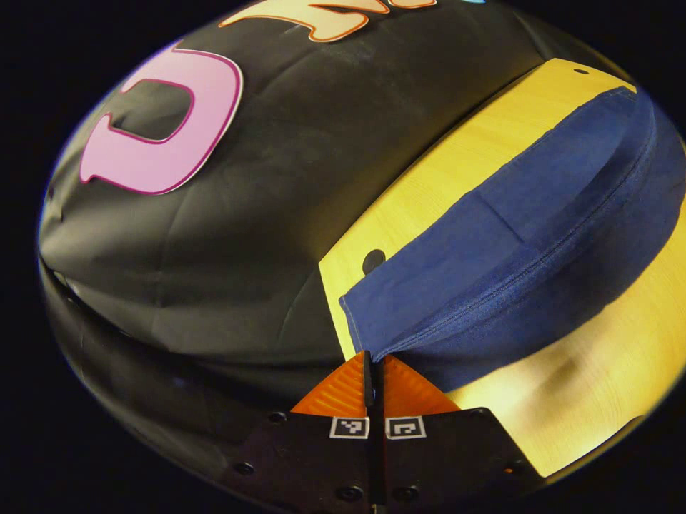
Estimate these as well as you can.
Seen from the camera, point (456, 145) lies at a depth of 0.354 m.
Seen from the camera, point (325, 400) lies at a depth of 0.081 m.
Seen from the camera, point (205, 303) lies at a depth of 0.497 m.
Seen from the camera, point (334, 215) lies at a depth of 0.455 m.
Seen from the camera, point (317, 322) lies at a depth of 0.687 m.
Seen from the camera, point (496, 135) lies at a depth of 0.292 m.
